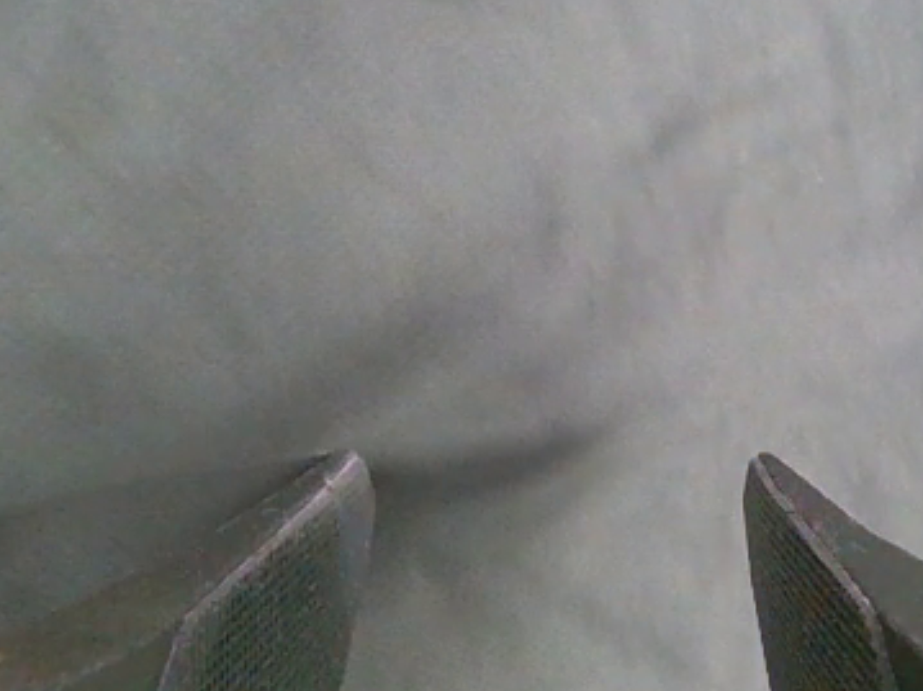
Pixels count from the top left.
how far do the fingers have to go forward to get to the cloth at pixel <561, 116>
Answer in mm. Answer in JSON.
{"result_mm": 46}
